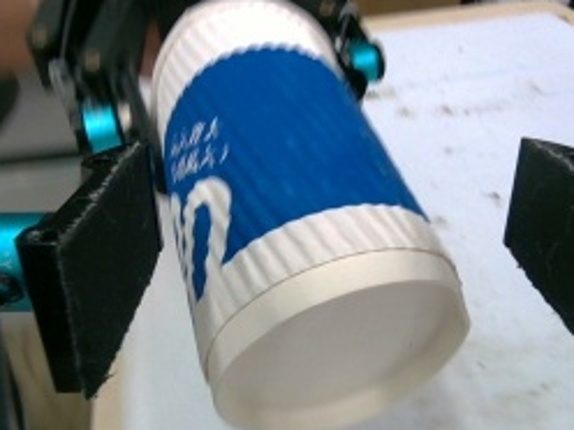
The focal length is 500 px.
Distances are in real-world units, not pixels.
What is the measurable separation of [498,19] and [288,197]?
61.0 cm

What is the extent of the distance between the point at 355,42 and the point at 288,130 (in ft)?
0.272

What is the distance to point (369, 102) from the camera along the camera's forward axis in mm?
461

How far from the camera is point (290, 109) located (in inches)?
4.32

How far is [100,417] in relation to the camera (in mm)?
249

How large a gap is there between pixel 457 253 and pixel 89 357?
275mm

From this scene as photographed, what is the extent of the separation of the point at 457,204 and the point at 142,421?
24.2 cm

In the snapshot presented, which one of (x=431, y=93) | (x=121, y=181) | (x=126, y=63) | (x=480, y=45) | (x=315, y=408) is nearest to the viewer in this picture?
(x=121, y=181)

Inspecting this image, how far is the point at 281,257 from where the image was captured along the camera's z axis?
0.305 ft

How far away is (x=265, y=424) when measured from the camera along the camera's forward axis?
0.111 m

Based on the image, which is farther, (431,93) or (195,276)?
(431,93)

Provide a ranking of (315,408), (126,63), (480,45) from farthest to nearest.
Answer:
(480,45) > (126,63) > (315,408)

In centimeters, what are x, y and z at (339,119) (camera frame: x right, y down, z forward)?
(1.2, -2.2, 11.2)

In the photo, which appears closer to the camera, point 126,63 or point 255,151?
point 255,151

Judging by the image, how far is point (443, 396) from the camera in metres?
0.248

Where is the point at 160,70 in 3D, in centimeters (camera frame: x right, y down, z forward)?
(-3.6, -4.2, 14.3)

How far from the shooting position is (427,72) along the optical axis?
502 millimetres

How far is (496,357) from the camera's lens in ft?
0.858

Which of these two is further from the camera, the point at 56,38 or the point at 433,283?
the point at 56,38

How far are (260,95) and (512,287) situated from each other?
23.8 centimetres

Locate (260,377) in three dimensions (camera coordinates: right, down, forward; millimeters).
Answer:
(-5, 32, 100)

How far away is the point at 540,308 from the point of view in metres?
0.283

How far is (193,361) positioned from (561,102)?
1.283 ft
